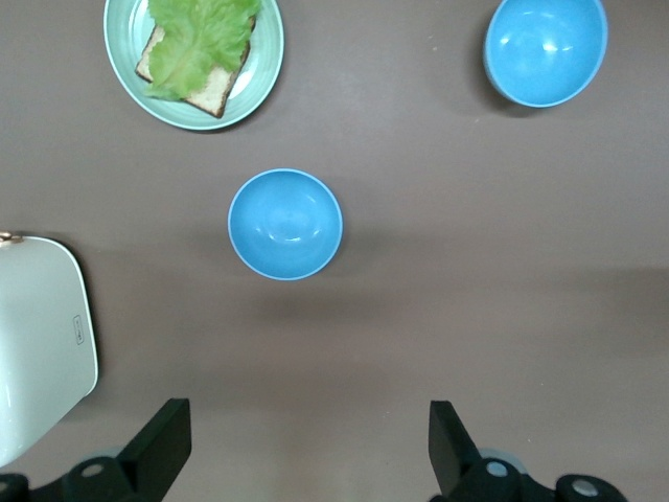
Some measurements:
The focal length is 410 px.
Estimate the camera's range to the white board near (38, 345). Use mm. Seen from the camera, the white board near (38, 345) lies at a depth of 437 millimeters.
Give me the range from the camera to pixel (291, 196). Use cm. In camera coordinates, pixel (291, 196) has a depth of 51.2 centimeters.
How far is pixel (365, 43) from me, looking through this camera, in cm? Looking through the camera, pixel (365, 43) is about 48.3 centimeters away.
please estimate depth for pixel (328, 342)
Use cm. In camera coordinates, pixel (328, 342) has a depth of 57.5 centimeters.
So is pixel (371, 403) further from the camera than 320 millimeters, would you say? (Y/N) Y
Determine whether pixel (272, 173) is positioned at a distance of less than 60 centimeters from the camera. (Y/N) Y
